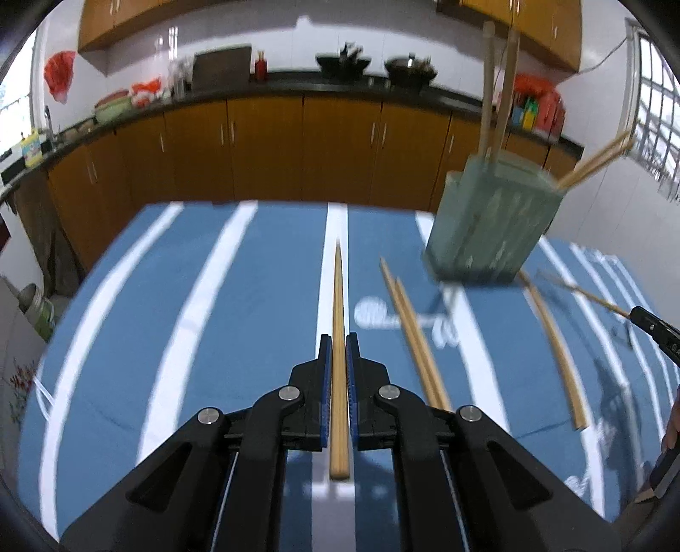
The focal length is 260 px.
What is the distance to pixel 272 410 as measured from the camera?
70 millimetres

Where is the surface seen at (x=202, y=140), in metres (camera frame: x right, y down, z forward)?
(-0.707, -0.695, 1.088)

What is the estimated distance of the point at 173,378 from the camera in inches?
6.73

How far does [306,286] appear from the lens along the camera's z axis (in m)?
0.261

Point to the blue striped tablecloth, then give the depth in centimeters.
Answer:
(255, 318), 22.6 centimeters

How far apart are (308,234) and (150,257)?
211mm

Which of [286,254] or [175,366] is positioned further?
[286,254]

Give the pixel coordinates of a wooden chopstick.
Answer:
(339, 288)

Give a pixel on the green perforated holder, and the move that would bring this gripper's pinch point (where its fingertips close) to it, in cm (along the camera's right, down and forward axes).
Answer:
[489,229], offset (15.0, -8.1, 9.9)

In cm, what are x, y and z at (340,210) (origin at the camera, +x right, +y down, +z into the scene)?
(0.1, -9.3, 37.1)

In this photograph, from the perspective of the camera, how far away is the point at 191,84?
119.6cm

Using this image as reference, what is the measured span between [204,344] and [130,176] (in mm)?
1616

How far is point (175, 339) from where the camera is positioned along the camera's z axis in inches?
7.78

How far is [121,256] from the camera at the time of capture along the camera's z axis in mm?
265

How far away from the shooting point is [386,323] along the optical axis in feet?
0.773

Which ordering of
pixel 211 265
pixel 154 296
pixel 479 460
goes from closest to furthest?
pixel 479 460
pixel 154 296
pixel 211 265

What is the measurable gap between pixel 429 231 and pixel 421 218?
0.035 meters

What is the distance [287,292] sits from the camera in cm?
25.2

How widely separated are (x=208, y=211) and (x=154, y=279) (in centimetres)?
14.5

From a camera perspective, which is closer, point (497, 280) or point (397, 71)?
point (497, 280)
